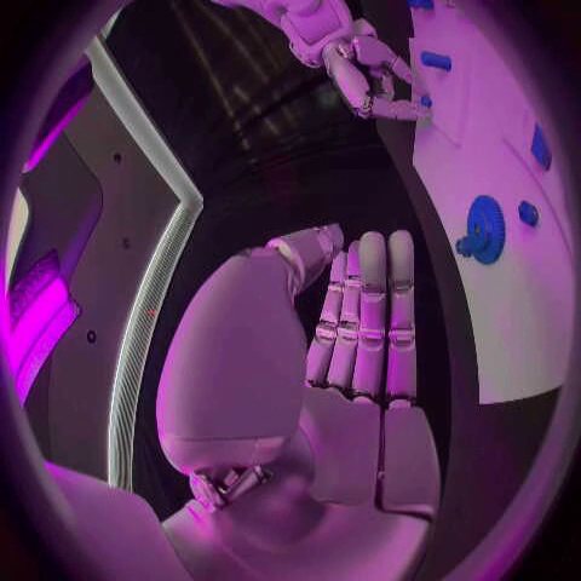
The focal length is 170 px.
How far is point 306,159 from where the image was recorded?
3.305 ft

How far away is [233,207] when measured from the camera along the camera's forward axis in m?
1.17

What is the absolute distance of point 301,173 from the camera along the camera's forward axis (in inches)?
38.15

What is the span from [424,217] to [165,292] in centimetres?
168.6

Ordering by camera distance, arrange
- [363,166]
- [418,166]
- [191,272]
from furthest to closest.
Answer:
1. [191,272]
2. [363,166]
3. [418,166]

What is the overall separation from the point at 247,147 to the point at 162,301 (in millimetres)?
1259

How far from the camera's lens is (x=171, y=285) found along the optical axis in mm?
1203

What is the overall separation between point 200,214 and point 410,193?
66.15 inches

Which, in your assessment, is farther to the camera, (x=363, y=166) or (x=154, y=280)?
(x=154, y=280)

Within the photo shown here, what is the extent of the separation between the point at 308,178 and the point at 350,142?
0.36 metres

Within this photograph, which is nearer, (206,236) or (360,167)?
(360,167)

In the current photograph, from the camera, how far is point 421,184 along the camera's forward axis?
25.6 centimetres

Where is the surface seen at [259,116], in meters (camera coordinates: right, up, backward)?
(-0.225, 0.968, -0.881)

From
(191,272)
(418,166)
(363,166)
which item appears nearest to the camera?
(418,166)

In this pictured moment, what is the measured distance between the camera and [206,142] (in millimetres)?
1078

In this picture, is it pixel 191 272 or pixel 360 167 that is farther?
pixel 191 272

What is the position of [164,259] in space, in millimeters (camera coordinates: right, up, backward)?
(-1140, 222, -1187)

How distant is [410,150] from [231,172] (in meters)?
1.42

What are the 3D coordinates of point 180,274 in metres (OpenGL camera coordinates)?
(-0.931, 0.111, -1.186)

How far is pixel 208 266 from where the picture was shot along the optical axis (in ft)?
3.39

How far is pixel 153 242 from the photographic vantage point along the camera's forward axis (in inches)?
44.47

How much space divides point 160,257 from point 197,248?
0.40 meters

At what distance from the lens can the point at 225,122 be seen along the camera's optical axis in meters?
0.94
